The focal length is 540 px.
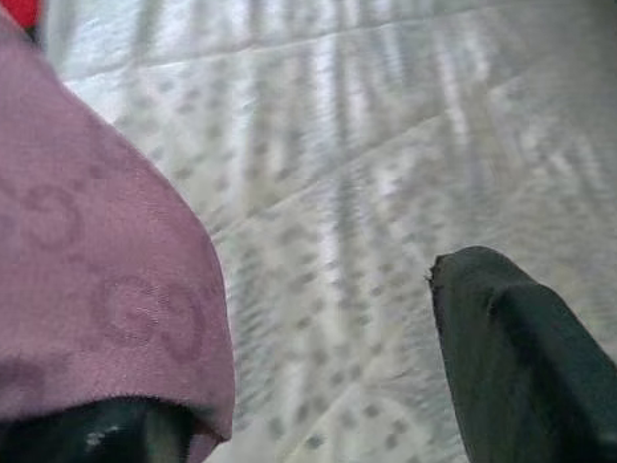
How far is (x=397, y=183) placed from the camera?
1.228 ft

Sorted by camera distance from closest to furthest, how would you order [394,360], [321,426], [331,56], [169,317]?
[169,317]
[321,426]
[394,360]
[331,56]

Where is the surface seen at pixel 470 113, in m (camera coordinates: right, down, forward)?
(0.150, -0.110, 0.517)

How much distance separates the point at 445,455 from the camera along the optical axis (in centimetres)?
27.9

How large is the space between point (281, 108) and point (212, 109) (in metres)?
0.06

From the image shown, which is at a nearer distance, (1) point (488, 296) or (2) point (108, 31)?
(1) point (488, 296)

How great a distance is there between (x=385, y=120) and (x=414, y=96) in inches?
2.63

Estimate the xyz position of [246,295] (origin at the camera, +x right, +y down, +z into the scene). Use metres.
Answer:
(-0.029, 0.030, 0.249)

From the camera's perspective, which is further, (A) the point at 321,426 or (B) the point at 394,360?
(B) the point at 394,360

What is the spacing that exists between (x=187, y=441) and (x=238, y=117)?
0.25 m

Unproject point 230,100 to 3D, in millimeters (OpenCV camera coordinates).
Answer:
(-45, -75, 306)

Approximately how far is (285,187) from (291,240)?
34 millimetres

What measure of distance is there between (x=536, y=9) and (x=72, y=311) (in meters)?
1.00

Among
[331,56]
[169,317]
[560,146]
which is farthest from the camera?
[560,146]

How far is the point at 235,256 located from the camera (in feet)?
0.84

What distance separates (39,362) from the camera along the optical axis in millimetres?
61

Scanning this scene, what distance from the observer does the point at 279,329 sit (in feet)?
0.83

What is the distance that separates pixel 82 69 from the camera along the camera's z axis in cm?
24.8

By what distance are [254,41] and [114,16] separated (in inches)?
3.79

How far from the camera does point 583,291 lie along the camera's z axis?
1.568ft

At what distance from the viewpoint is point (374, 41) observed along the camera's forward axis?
46.0cm

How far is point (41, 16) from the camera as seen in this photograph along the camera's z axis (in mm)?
223

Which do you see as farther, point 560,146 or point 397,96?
point 560,146
